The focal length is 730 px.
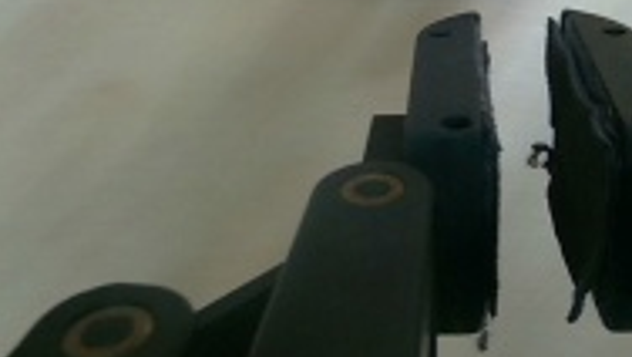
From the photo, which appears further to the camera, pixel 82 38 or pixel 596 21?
pixel 82 38

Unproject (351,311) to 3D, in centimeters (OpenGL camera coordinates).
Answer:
(0.3, -1.1, -6.2)

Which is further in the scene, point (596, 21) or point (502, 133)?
point (502, 133)

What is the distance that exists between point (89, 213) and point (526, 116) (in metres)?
0.079

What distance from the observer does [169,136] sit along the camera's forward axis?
133 mm

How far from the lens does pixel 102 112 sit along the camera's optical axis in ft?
0.434

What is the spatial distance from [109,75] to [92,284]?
3.7 centimetres

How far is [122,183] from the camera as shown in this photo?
13.6 centimetres

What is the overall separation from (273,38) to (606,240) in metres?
0.070

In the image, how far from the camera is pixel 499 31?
12.8 cm

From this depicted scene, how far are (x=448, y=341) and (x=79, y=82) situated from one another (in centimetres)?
8.2

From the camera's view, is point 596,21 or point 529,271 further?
point 529,271

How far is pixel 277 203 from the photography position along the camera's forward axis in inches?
5.40

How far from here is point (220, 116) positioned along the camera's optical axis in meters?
0.132

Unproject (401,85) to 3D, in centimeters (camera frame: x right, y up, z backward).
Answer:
(1.6, 1.7, -13.1)

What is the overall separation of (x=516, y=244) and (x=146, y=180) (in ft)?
0.225

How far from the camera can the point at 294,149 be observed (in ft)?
0.440

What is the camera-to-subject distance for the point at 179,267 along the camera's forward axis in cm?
14.0

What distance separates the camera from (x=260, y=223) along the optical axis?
0.138 m

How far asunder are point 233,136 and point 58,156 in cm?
2.9

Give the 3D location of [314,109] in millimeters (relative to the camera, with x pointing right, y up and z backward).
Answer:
(0, 12, -132)
